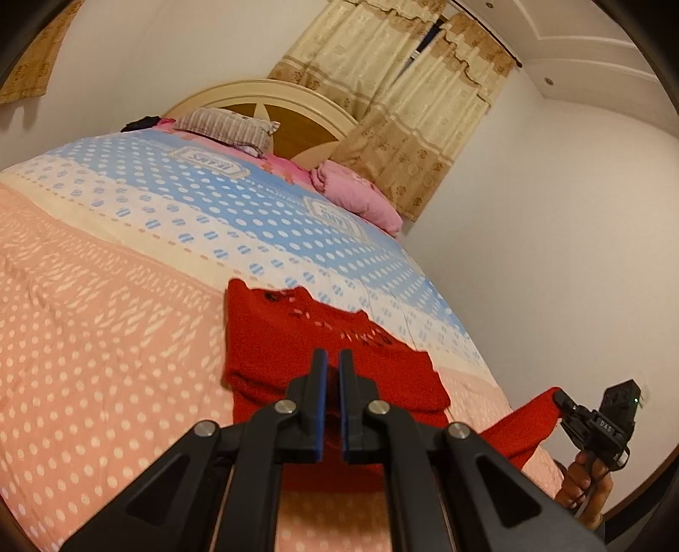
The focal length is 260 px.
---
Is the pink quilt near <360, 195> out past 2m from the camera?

Nope.

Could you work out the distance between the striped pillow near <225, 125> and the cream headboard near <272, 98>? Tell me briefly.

I get 0.42m.

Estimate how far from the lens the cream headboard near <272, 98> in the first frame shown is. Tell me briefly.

Approximately 1.36m.

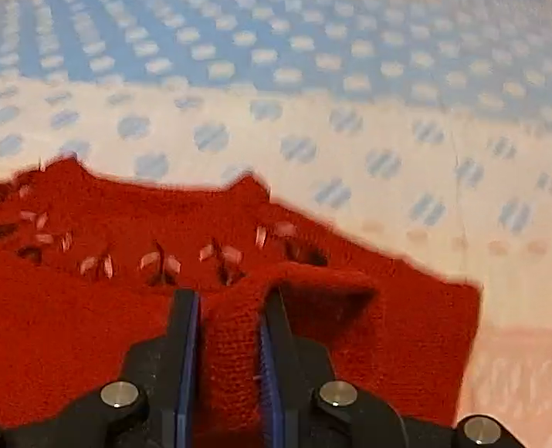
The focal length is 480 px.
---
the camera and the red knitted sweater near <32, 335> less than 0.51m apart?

Yep.

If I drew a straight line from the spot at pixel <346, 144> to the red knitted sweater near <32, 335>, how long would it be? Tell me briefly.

Roughly 0.28m.

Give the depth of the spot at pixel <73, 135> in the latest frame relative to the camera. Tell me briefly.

Roughly 0.39m.

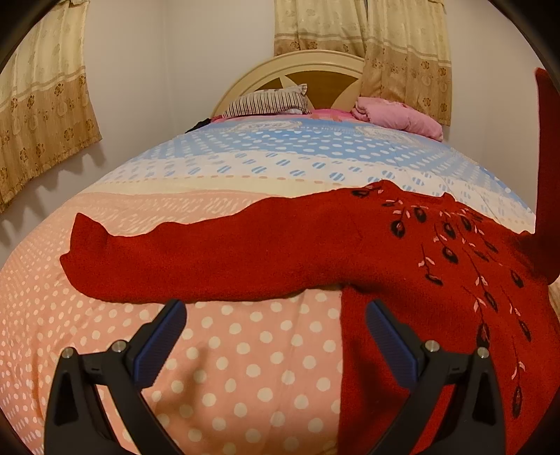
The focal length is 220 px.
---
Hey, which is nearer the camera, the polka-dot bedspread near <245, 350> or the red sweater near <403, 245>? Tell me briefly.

The polka-dot bedspread is closer to the camera.

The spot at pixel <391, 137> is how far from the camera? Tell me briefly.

0.75m from the camera.

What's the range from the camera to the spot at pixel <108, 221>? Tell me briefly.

Approximately 0.29m.

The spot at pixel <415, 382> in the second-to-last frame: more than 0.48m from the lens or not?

Nope.

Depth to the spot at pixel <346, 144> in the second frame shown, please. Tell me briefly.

Its depth is about 0.39m.

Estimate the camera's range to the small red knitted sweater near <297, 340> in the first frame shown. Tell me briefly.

Roughly 0.35m from the viewpoint.

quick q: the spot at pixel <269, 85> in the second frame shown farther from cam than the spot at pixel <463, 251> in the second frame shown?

Yep.

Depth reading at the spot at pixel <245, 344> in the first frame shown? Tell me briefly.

Looks like 0.29m.

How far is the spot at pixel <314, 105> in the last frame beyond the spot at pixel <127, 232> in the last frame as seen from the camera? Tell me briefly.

by 1.20m

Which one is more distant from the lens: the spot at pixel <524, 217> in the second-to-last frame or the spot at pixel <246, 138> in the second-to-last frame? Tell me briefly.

I'd go with the spot at pixel <246, 138> in the second-to-last frame.

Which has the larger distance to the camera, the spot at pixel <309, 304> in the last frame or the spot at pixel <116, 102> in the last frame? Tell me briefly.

The spot at pixel <116, 102> in the last frame.

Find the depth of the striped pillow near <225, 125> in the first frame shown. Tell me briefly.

That's 1.21m.

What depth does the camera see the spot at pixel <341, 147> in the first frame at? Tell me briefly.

That's 1.60m.

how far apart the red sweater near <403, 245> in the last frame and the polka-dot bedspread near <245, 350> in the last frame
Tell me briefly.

Around 0.19m.

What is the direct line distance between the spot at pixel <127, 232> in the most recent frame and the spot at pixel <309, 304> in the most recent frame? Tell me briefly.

Straight line: 0.27m.

